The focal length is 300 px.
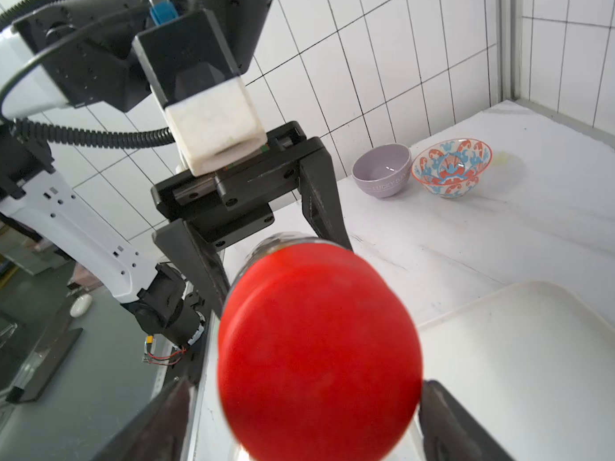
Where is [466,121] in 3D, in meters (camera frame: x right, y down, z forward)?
(0.345, -0.223, 0.654)

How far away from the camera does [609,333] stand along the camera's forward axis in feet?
0.99

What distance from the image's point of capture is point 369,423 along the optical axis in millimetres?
86

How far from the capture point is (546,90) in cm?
57.7

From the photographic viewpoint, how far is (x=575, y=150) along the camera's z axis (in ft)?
1.56

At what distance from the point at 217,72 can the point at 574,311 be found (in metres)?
0.41

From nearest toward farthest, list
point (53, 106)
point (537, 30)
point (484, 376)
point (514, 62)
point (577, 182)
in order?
point (53, 106) → point (484, 376) → point (577, 182) → point (537, 30) → point (514, 62)

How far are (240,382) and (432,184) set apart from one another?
480mm

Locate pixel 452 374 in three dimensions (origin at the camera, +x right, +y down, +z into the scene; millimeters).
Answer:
(161, 150, 336)

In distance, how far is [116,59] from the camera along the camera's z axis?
19.9 cm

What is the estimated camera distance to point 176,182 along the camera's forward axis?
0.18 meters

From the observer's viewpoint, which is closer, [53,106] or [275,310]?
[275,310]

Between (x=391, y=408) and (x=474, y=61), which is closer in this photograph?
(x=391, y=408)

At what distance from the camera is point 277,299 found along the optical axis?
0.269 feet

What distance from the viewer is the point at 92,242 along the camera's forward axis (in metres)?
0.40

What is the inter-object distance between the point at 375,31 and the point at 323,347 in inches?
25.49

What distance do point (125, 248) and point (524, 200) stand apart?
1.961 feet
